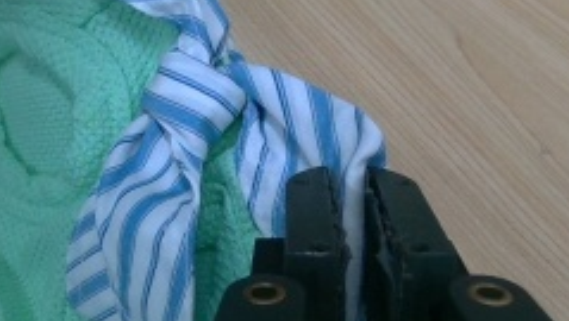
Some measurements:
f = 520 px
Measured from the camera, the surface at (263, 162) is 10 centimeters away.
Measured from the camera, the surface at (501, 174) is 18 centimeters away.
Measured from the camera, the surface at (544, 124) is 19 centimeters away.
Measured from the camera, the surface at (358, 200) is 9 centimeters away.
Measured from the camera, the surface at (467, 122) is 19 centimeters away.
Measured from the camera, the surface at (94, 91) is 12 centimeters away.
